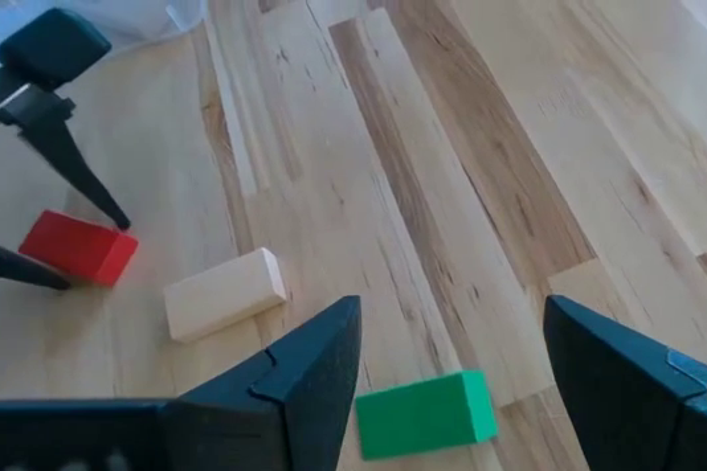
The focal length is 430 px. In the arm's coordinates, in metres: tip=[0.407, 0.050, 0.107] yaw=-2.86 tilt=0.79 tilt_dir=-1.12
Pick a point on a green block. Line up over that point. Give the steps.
Green block: at (425, 416)
Going straight down, the gripper lands at: (477, 367)
Gap right in the picture ≈ -0.024 m
Gap up in the picture ≈ -0.022 m
Picture right, in the arm's axes = (cos(yaw), sin(yaw)) = (cos(-2.86), sin(-2.86)) = (-0.961, -0.278)
Picture up, in the arm's axes = (-sin(yaw), cos(yaw)) = (0.278, -0.961)
Move = gap right × picture right + gap up × picture up = -0.024 × (-0.961, -0.278) + (-0.022) × (0.278, -0.961) = (0.017, 0.028) m
Goal = tip + move = (0.407, 0.050) + (0.017, 0.028) = (0.424, 0.078) m
Length of the move = √(0.017² + 0.028²) = 0.033 m
Lined up before the move (within 0.02 m)? 0.033 ≥ 0.02, so no
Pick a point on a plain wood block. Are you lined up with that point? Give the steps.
Plain wood block: at (219, 297)
Going straight down, the gripper lands at: (477, 367)
Gap right in the picture ≈ -0.136 m
Gap up in the picture ≈ 0.037 m
Picture right, in the arm's axes = (cos(yaw), sin(yaw)) = (cos(-2.86), sin(-2.86)) = (-0.961, -0.278)
Picture up, in the arm's axes = (-sin(yaw), cos(yaw)) = (0.278, -0.961)
Move = gap right × picture right + gap up × picture up = -0.136 × (-0.961, -0.278) + 0.037 × (0.278, -0.961) = (0.141, 0.002) m
Goal = tip + move = (0.407, 0.050) + (0.141, 0.002) = (0.548, 0.052) m
Length of the move = √(0.141² + 0.002²) = 0.141 m
Lined up (within 0.02 m)? 0.141 ≥ 0.02, so no
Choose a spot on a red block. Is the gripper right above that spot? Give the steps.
Red block: at (84, 249)
Going straight down, the gripper lands at: (477, 367)
Gap right in the picture ≈ -0.226 m
Gap up in the picture ≈ 0.068 m
Picture right, in the arm's axes = (cos(yaw), sin(yaw)) = (cos(-2.86), sin(-2.86)) = (-0.961, -0.278)
Picture up, in the arm's axes = (-sin(yaw), cos(yaw)) = (0.278, -0.961)
Move = gap right × picture right + gap up × picture up = -0.226 × (-0.961, -0.278) + 0.068 × (0.278, -0.961) = (0.236, -0.003) m
Goal = tip + move = (0.407, 0.050) + (0.236, -0.003) = (0.643, 0.047) m
Length of the move = √(0.236² + (-0.003)²) = 0.236 m
Lined up (within 0.02 m)? 0.236 ≥ 0.02, so no
